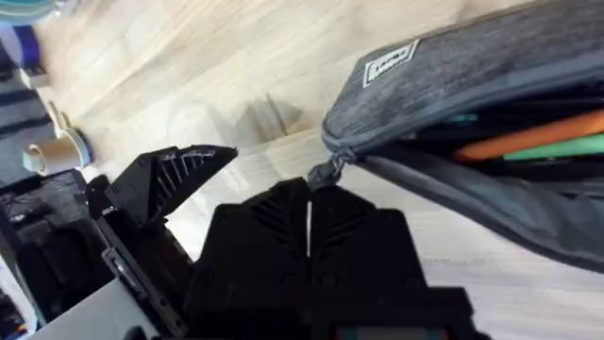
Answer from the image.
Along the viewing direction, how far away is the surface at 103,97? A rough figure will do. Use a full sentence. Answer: From the viewpoint of this photo, the surface at 103,97 is 20 inches away.
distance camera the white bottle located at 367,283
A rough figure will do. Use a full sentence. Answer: I can't find the white bottle in this picture.
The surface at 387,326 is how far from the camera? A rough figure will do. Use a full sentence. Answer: The camera depth at the surface at 387,326 is 4 inches.
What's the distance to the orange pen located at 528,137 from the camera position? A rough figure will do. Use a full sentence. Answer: The depth of the orange pen located at 528,137 is 6 inches.
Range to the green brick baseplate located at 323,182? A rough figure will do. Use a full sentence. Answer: I don't see the green brick baseplate anywhere in the frame.
